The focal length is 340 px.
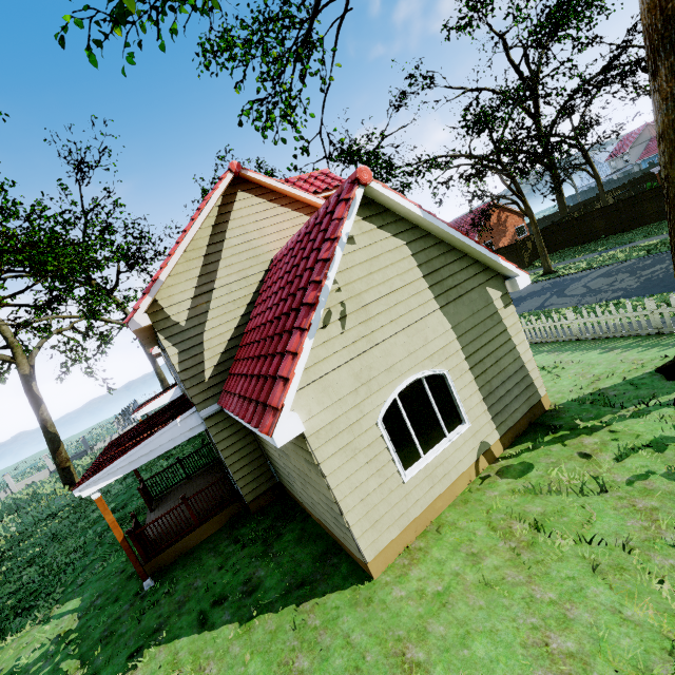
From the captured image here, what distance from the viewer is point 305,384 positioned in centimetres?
561

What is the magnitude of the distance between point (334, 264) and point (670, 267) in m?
17.2

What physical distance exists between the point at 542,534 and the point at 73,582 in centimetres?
1356

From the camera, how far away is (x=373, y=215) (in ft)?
21.5

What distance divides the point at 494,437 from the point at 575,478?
5.47 feet

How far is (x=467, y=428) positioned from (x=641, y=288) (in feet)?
41.0

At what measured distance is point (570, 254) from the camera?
84.9ft

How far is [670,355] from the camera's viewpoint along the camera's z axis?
8.37 meters

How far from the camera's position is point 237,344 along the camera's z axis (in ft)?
32.9

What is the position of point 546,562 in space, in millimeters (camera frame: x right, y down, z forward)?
(3024, 3253, 4875)

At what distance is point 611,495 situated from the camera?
17.8 ft

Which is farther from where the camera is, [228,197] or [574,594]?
[228,197]

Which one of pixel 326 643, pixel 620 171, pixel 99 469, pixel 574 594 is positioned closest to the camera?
pixel 574 594

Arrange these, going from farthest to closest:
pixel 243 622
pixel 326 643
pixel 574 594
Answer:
pixel 243 622 → pixel 326 643 → pixel 574 594

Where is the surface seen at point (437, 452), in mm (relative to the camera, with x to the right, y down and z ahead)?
(1981, 2295, 6707)

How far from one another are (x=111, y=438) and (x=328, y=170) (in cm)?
3743

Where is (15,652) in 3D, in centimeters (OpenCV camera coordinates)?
(-811, 792, 849)

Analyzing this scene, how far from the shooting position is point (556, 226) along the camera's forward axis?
92.4 ft

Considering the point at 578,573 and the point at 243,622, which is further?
the point at 243,622

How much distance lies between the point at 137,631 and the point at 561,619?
27.1 feet

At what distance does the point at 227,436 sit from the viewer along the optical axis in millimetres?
9680

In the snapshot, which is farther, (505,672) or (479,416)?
(479,416)

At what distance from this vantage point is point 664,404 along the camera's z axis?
6824 millimetres
